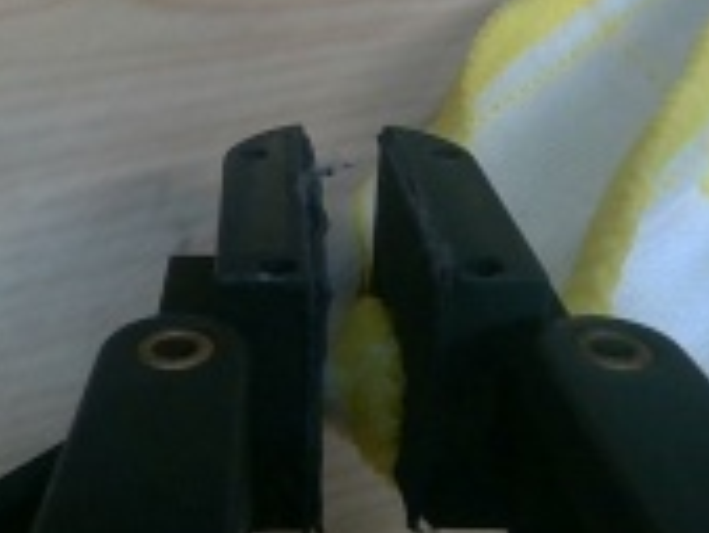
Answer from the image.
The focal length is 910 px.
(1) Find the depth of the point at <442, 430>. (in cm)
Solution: The point at <442, 430> sits about 8.4cm away.
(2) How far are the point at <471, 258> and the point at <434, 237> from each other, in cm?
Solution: Roughly 0.5cm.
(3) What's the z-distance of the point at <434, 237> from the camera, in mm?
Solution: Maybe 85mm.
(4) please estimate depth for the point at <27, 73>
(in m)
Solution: Depth: 0.127m.
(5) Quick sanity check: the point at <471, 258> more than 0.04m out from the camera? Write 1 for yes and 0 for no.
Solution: 1
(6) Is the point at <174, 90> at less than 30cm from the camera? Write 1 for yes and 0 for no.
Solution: 1
